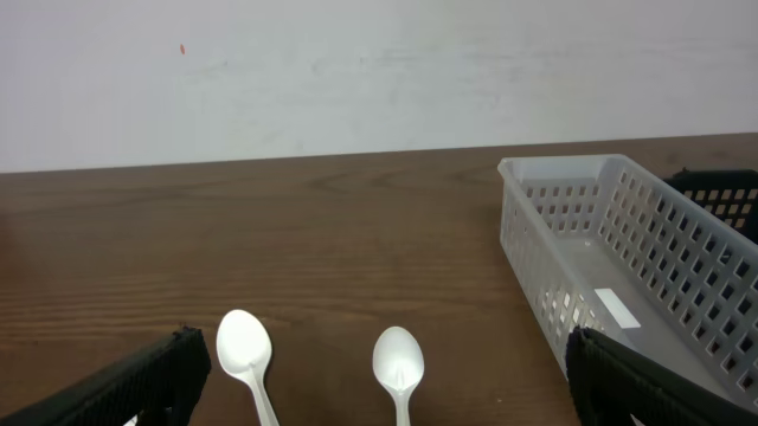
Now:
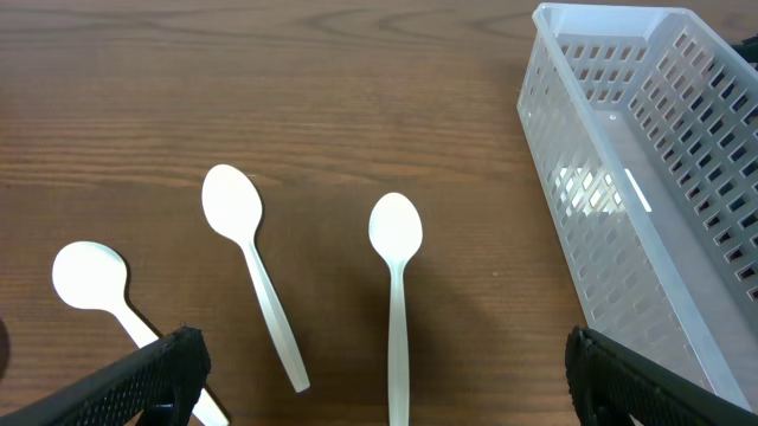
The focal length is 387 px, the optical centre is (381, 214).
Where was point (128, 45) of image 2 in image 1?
[160, 212]
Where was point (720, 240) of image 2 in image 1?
[712, 350]
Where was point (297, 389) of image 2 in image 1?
out of view
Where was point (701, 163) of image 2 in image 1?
[672, 278]
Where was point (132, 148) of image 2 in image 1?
[154, 300]
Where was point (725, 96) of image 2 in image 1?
[670, 219]
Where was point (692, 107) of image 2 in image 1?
[648, 229]
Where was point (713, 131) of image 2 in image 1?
[672, 249]
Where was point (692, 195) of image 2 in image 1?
[674, 308]
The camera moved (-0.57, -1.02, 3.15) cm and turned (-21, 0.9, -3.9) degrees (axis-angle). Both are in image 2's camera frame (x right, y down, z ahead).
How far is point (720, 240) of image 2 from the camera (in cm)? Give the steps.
In image 1: (712, 350)
Lens distortion: small
With the camera's turn undone = (712, 350) rotated by (21, -0.9, 3.9) degrees = (676, 222)
Parallax in x = 676 - 720 = -44 px
Pixels from centre = 676 - 381 = 295 px
Depth = (focal length * move right - pixels from centre * move ahead) / parallax = (387 * (-0.57) - 295 * 3.15) / (-44) = (-220.59 - 929.25) / (-44) = -1149.84 / (-44) = 26.1 cm
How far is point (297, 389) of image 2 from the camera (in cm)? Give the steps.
In image 1: out of view, so can't triangulate
Depth ≈ 20.7 cm
